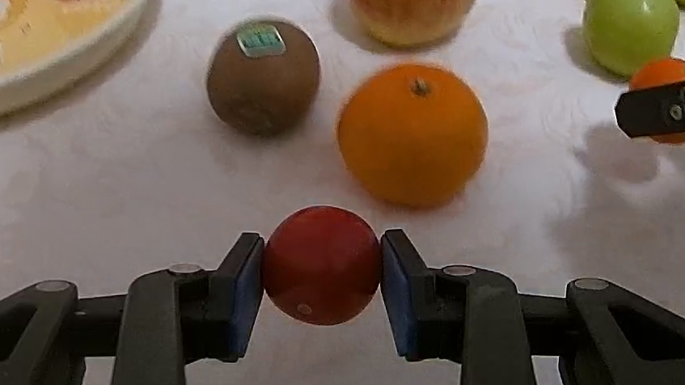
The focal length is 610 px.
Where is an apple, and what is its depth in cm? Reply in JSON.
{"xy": [631, 14], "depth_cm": 26.8}
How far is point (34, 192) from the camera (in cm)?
23.7
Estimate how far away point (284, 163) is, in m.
0.25
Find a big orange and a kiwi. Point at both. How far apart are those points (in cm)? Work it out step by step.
Big orange: pixel (411, 131), depth: about 21.1 cm
Kiwi: pixel (262, 77), depth: about 24.3 cm
Difference across the image: about 5.9 cm
Depth difference = 24.3 - 21.1 = 3.2 cm
Total distance = sqrt(difference across the image^2 + depth difference^2) = sqrt(5.9^2 + 3.2^2) = 6.7 cm
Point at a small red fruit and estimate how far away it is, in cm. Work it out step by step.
Position in the image: (321, 266)
Edge pixels: (321, 206), (321, 324)
Size in pixels = 324 - 206 = 118 px
Actual size: about 2.8 cm
Depth = focal length * actual size / size in pixels = 610 * 2.8 / 118 = 14.5 cm
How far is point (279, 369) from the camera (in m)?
0.18
